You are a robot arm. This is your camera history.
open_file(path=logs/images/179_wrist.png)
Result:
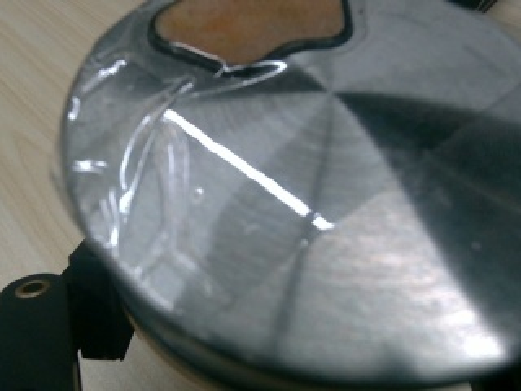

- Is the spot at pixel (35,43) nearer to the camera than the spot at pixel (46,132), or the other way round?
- the spot at pixel (46,132)
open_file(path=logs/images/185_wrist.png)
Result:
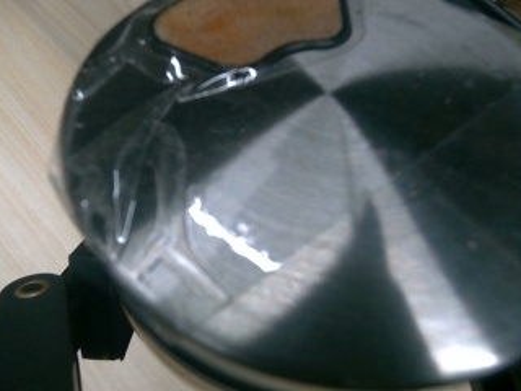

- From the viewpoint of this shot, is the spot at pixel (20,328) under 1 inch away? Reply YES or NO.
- NO
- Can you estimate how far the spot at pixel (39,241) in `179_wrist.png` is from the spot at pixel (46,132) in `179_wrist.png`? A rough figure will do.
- ~3 inches
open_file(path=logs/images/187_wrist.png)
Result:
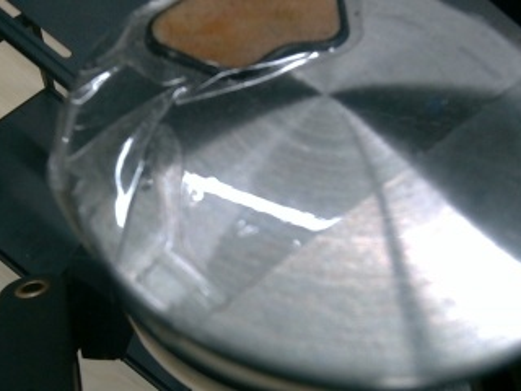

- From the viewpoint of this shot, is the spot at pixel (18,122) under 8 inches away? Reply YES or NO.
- NO
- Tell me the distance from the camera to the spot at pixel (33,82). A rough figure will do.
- ~20 inches
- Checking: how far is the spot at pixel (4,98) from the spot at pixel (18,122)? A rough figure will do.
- ~2 inches
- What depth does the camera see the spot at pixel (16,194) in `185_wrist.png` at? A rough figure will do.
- ~10 inches
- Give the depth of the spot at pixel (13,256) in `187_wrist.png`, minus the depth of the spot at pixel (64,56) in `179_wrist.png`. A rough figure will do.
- 6 inches
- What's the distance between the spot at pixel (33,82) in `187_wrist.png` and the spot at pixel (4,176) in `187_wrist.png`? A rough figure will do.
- ~7 inches
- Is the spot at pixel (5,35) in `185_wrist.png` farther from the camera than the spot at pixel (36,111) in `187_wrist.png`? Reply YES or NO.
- NO
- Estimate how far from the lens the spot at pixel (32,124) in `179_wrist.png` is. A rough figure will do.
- ~8 inches
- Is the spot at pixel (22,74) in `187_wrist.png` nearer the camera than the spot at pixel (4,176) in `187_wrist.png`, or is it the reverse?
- the spot at pixel (4,176) in `187_wrist.png`
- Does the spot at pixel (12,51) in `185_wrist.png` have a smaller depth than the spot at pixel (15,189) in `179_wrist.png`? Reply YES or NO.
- NO
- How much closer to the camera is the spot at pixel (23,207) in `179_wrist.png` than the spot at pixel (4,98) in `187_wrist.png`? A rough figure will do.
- 12 inches
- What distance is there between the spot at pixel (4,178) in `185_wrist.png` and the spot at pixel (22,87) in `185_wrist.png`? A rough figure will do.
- ~3 inches
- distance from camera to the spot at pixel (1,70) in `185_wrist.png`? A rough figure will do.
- ~10 inches
